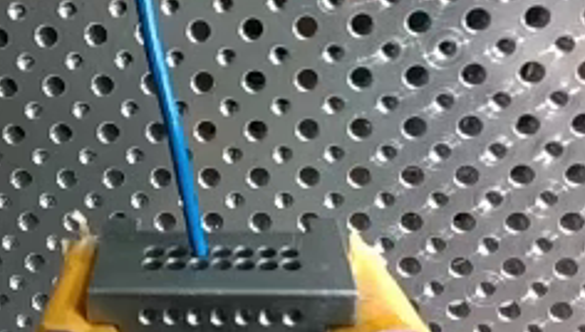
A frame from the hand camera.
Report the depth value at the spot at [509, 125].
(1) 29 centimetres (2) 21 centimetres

1

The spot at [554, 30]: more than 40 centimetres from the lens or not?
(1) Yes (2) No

2

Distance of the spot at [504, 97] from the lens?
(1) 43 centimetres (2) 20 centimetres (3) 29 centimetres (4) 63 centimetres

3

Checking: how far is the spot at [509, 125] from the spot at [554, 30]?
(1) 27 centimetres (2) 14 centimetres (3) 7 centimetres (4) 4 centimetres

4

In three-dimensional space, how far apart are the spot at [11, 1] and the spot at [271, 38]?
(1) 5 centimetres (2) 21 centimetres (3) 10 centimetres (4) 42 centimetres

3

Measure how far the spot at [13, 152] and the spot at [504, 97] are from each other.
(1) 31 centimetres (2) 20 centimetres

2

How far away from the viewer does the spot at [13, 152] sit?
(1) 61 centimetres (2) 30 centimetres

2

